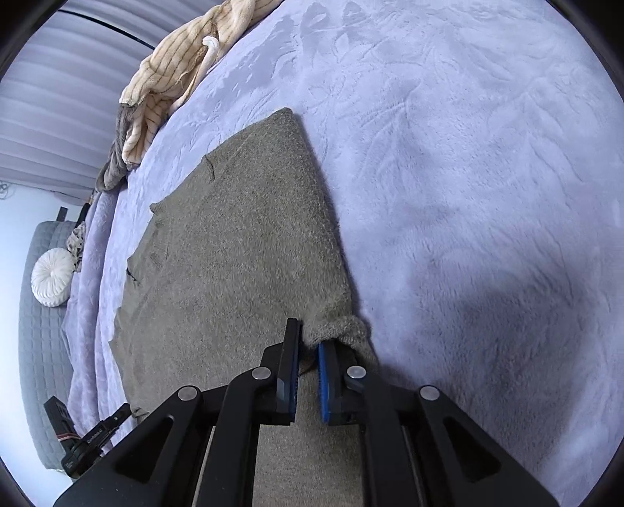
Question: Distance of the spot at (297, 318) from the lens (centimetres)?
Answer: About 11.1 cm.

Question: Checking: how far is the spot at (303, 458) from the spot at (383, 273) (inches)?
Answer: The distance is about 4.0 in.

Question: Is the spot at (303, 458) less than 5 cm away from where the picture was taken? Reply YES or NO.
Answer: NO.

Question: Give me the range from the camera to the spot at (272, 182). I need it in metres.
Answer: Close to 0.134 m.

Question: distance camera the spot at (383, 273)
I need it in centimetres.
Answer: Looks like 9.9 cm.

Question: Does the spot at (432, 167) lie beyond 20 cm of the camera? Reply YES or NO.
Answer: NO.

